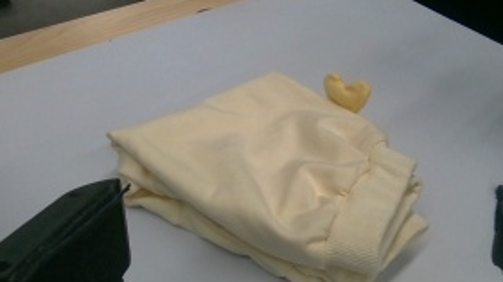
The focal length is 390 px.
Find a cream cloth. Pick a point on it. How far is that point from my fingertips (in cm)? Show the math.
Where the fingertips would meet: at (303, 194), depth ≈ 11.4 cm
Cream cloth: at (264, 169), depth ≈ 27.1 cm
Ahead = object depth − fingertip depth = 27.1 − 11.4 = 15.7 cm
Right of the fingertips ≈ -1.3 cm
Down from the fingertips ≈ -0.7 cm
Distance = √(ahead² + right² + down²) = √(15.7² + (-1.3)² + (-0.7)²) = 15.8 cm
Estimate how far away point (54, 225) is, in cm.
6.7
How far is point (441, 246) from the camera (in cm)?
28.1
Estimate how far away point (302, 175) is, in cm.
24.0
